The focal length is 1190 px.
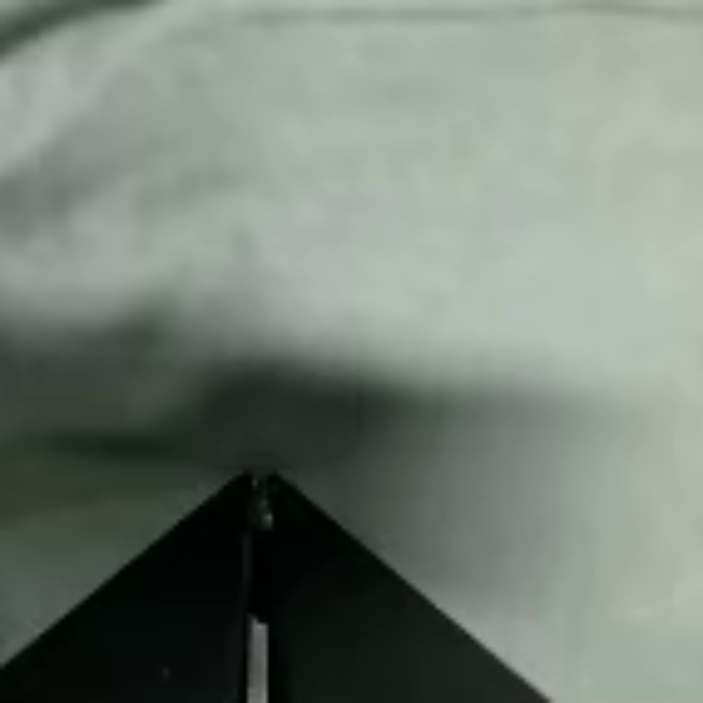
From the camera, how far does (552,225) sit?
18.2 centimetres

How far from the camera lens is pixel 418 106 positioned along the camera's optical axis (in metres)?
0.176

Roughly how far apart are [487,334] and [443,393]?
0.44 inches

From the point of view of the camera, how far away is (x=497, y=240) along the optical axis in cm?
18.0

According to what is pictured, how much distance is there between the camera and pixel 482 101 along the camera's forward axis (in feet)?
0.583

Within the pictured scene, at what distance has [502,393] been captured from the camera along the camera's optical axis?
7.27 inches

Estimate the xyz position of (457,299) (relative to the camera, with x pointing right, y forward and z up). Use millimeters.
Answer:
(16, 181, 8)

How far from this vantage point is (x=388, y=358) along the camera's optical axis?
0.180 m

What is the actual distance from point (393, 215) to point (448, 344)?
0.070ft

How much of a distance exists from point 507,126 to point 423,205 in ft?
0.057

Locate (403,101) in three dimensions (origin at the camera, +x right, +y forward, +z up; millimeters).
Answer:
(8, 175, 37)

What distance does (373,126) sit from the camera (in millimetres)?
175

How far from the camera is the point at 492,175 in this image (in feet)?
0.587

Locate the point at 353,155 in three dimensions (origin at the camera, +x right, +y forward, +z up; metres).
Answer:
(0.000, 0.175, 0.029)

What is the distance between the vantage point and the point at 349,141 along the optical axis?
17.4cm
